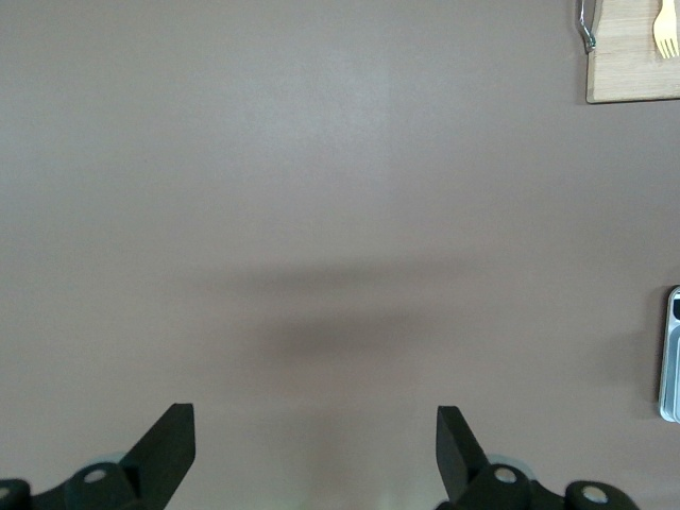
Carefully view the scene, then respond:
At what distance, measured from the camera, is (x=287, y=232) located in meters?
0.55

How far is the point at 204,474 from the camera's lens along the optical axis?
24.78 inches

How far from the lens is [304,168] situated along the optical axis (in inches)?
21.05

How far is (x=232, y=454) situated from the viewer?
24.48 inches

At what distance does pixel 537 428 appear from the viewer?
0.61 m

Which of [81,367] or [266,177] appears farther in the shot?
[81,367]

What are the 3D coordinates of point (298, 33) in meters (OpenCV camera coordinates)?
(-0.055, -0.277, 0.501)

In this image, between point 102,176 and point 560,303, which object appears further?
point 560,303

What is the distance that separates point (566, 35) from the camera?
19.78 inches

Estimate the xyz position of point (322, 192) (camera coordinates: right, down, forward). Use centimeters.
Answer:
(-2.7, -8.8, 54.1)

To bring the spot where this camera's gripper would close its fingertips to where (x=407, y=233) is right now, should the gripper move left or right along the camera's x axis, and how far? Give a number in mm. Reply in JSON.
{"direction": "right", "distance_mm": 96}

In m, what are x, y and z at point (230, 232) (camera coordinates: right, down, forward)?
(-0.152, -0.037, 0.552)

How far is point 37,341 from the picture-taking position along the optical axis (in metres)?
0.58

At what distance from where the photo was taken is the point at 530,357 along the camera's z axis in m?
0.59

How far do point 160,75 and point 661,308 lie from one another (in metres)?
0.74

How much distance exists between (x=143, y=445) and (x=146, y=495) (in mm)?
14

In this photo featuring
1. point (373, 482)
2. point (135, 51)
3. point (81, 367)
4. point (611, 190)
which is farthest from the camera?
point (373, 482)

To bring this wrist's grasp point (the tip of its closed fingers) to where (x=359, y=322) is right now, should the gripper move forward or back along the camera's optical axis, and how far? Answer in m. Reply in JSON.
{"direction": "forward", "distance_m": 0.413}

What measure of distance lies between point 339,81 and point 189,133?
0.662ft

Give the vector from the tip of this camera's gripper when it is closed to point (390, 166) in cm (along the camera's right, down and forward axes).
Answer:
(7.1, -18.3, 37.0)

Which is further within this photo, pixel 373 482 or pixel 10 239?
pixel 373 482

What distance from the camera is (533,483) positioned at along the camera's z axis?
0.351ft

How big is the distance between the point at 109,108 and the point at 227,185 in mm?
174

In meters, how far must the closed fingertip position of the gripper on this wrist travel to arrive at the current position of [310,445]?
0.51

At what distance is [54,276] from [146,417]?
0.24 meters

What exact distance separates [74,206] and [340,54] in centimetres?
40.0

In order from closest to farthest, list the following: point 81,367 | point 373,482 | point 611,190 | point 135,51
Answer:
point 135,51 < point 611,190 < point 81,367 < point 373,482
